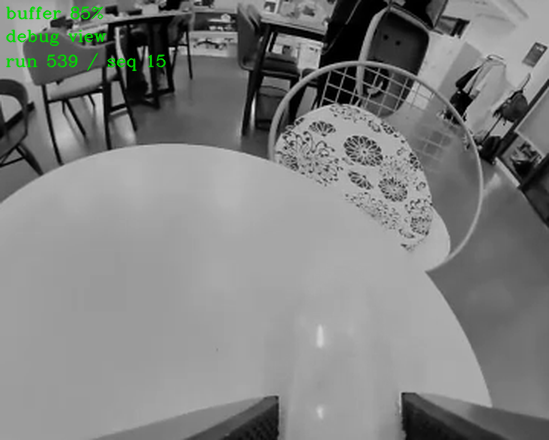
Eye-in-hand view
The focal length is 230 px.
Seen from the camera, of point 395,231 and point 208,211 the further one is point 395,231.
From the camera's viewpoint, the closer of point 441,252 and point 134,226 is point 134,226.
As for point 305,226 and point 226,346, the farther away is point 305,226.
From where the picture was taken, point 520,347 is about 29.2 inches away.
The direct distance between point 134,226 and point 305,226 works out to 5.2 inches.
